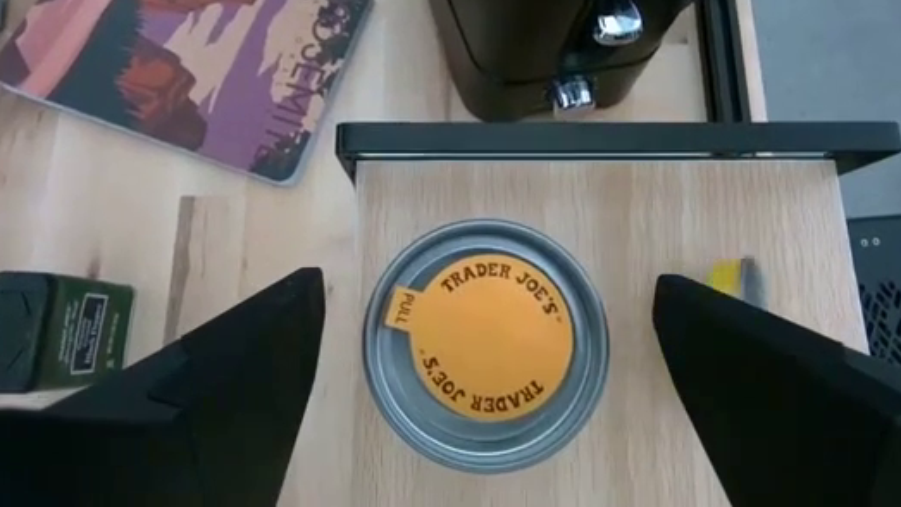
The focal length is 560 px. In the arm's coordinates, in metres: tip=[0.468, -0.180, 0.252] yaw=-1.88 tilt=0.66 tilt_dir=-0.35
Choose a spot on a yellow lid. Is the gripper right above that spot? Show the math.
Yellow lid: pixel (484, 319)
Going straight down, the gripper lands at: (493, 296)
Gap right in the image ~ -0.002 m
Gap up in the image ~ -0.005 m
Image right, in the arm's axes = (cos(yaw), sin(yaw)) = (cos(-1.88), sin(-1.88)) = (-0.304, -0.953)
Image up, in the arm's axes = (-sin(yaw), cos(yaw)) = (0.953, -0.304)
Move = gap right * image right + gap up * image up = -0.002 * (-0.304, -0.953) + (-0.005) * (0.953, -0.304) = (-0.004, 0.003) m
Goal = tip + move = (0.468, -0.180) + (-0.004, 0.003) = (0.464, -0.177) m
Length of the move = sqrt((-0.004)**2 + 0.003**2) = 0.005 m
Lined up (within 0.02 m)? 0.005 < 0.02, so yes
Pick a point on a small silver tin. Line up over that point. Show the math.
Small silver tin: pixel (469, 445)
Going straight down, the gripper lands at: (493, 296)
Gap right in the image ~ -0.005 m
Gap up in the image ~ -0.028 m
Image right, in the arm's axes = (cos(yaw), sin(yaw)) = (cos(-1.88), sin(-1.88)) = (-0.304, -0.953)
Image up, in the arm's axes = (-sin(yaw), cos(yaw)) = (0.953, -0.304)
Move = gap right * image right + gap up * image up = -0.005 * (-0.304, -0.953) + (-0.028) * (0.953, -0.304) = (-0.025, 0.013) m
Goal = tip + move = (0.468, -0.180) + (-0.025, 0.013) = (0.443, -0.167) m
Length of the move = sqrt((-0.025)**2 + 0.013**2) = 0.028 m
Already lined up (within 0.02 m)? 0.028 >= 0.02, so no
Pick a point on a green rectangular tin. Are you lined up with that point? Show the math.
Green rectangular tin: pixel (52, 335)
Going straight down, the gripper lands at: (493, 296)
Gap right in the image ~ -0.199 m
Gap up in the image ~ 0.002 m
Image right, in the arm's axes = (cos(yaw), sin(yaw)) = (cos(-1.88), sin(-1.88)) = (-0.304, -0.953)
Image up, in the arm's axes = (-sin(yaw), cos(yaw)) = (0.953, -0.304)
Move = gap right * image right + gap up * image up = -0.199 * (-0.304, -0.953) + 0.002 * (0.953, -0.304) = (0.062, 0.189) m
Goal = tip + move = (0.468, -0.180) + (0.062, 0.189) = (0.530, 0.009) m
Length of the move = sqrt(0.062**2 + 0.189**2) = 0.199 m
Lined up (within 0.02 m)? 0.199 >= 0.02, so no
